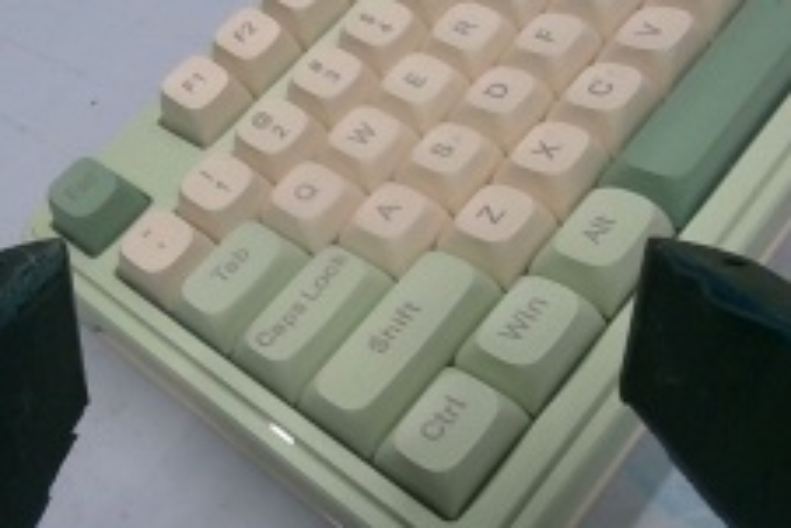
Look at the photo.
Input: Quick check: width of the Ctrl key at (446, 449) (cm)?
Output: 1.6cm
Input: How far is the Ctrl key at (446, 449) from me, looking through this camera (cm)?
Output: 12.5cm
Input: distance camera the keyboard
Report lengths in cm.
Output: 16.2cm
